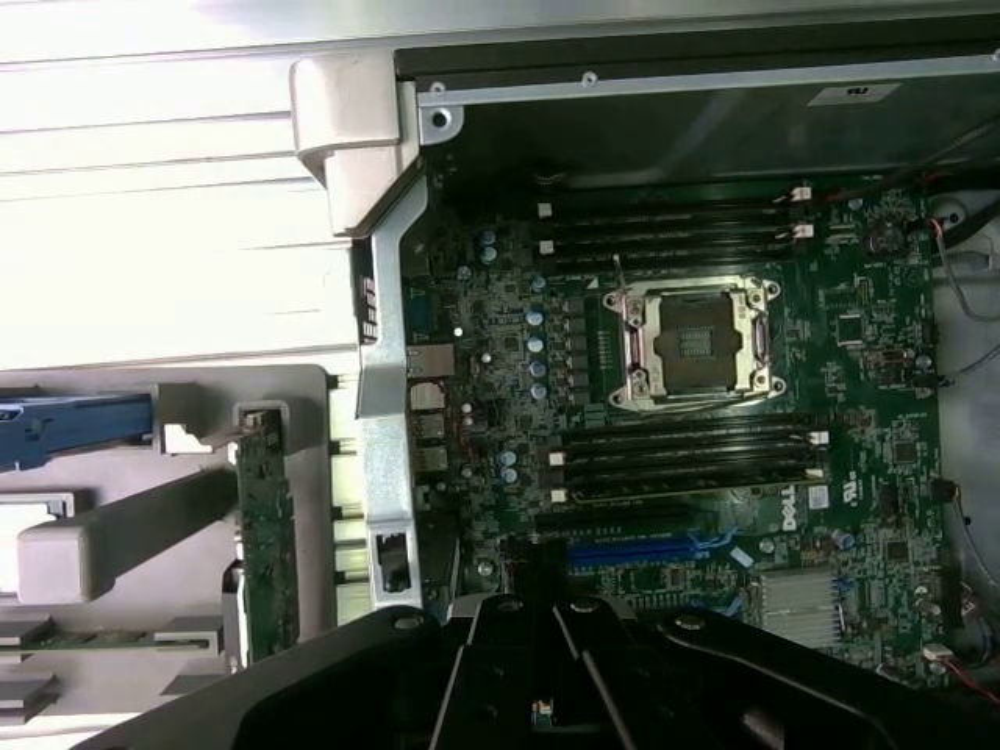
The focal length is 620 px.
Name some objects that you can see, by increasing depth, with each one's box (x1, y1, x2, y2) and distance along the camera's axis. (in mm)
- blue plastic part: [0, 395, 153, 470]; 240 mm
- green circuit board: [236, 409, 298, 664]; 310 mm
- black RAM slot: [542, 191, 800, 225]; 340 mm
- black RAM slot: [564, 455, 816, 489]; 344 mm
- black RAM slot: [562, 428, 808, 464]; 344 mm
- black RAM slot: [539, 220, 792, 253]; 346 mm
- black RAM slot: [536, 214, 795, 239]; 347 mm
- black RAM slot: [538, 208, 795, 236]; 347 mm
- black RAM slot: [569, 467, 817, 505]; 348 mm
- black RAM slot: [538, 233, 795, 261]; 348 mm
- black RAM slot: [541, 245, 791, 277]; 348 mm
- silver CPU socket: [603, 275, 786, 412]; 349 mm
- green circuit board: [403, 191, 948, 686]; 350 mm
- blue plastic part: [569, 528, 738, 567]; 350 mm
- black RAM slot: [558, 412, 823, 448]; 350 mm
- black RAM slot: [561, 444, 816, 483]; 352 mm
- silver heatsink: [761, 567, 841, 648]; 352 mm

